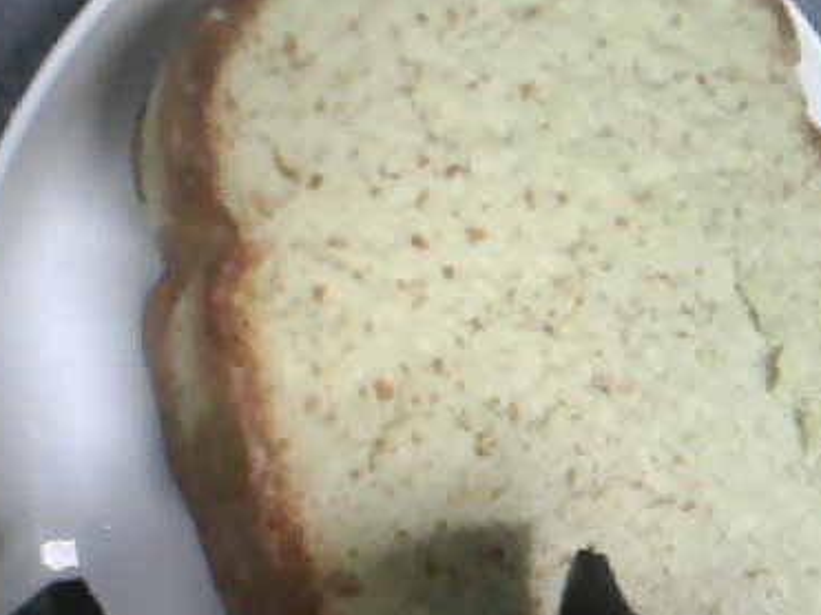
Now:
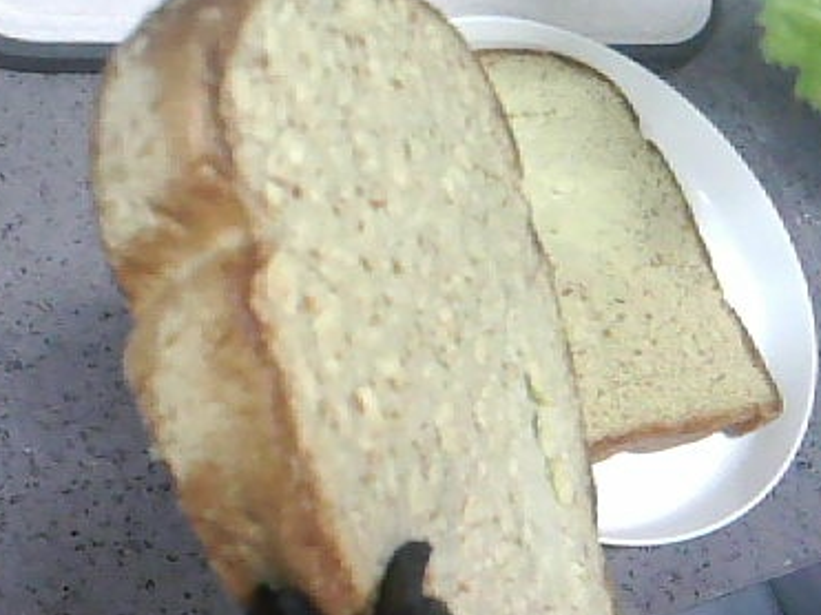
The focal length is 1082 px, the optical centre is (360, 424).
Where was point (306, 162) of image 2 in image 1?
moved
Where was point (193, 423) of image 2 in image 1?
moved
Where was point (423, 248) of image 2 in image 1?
moved
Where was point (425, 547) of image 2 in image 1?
moved
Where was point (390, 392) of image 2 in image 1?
moved
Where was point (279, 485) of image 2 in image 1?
moved
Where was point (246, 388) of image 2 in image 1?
moved
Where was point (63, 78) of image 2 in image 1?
out of view
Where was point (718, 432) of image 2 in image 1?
out of view
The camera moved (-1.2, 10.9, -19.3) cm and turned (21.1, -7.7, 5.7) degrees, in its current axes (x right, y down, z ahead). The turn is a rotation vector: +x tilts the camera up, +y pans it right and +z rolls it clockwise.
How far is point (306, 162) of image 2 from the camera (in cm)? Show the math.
In image 1: it moved, so can't triangulate
Depth ≈ 11.6 cm
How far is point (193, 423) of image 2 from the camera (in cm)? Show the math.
In image 1: it moved, so can't triangulate
Depth ≈ 10.8 cm
